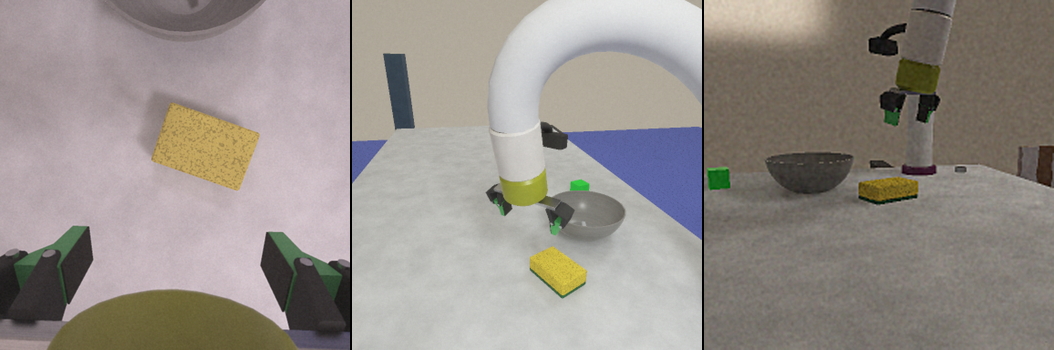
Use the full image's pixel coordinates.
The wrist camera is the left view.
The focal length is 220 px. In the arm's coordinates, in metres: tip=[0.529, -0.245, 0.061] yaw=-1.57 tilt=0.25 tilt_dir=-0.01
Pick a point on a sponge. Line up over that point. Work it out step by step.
Sponge: pixel (205, 146)
Going straight down, the gripper lands at: (178, 196)
Error right in the picture ≈ 0.027 m
Error up in the picture ≈ 0.057 m
Picture right, in the arm's axes = (cos(yaw), sin(yaw)) = (cos(-1.57), sin(-1.57)) = (0.001, -1.000)
Picture up, in the arm's axes = (-sin(yaw), cos(yaw)) = (1.000, 0.001)
Move = error right × picture right + error up × picture up = 0.027 × (0.001, -1.000) + 0.057 × (1.000, 0.001) = (0.057, -0.027) m
Goal = tip + move = (0.529, -0.245) + (0.057, -0.027) = (0.586, -0.272) m
Length of the move = √(0.057² + (-0.027)²) = 0.063 m
Lined up already (within 0.02 m)? 0.063 ≥ 0.02, so no
